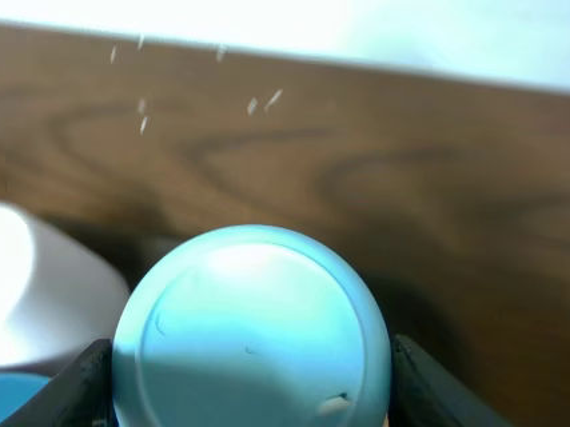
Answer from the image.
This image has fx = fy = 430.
Prompt: depth check: the point seen at column 251, row 339 beyond the point at column 38, row 356? Yes or no?
Response: No.

Prompt: What's the spatial distance between the point seen at column 251, row 339 and the point at column 55, row 283, in inches?
Response: Approx. 5.1 inches.

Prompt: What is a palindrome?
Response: A palindrome is a word or phrase that reads the same forwards and backwards, such as "level".

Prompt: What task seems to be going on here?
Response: The gripper seems to be picking up or moving a round, light blue object.

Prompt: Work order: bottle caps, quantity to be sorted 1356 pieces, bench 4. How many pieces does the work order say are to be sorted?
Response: 1356 pieces

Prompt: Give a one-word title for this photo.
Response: Gripping

Prompt: What's the depth of the point at column 55, row 283 in this frame, in inches?
Response: Approx. 6.9 inches.

Prompt: How far away from the viewer does the point at column 272, row 324 sit, in inches?
Response: Approx. 3.2 inches.

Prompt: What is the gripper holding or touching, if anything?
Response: A round, light blue object

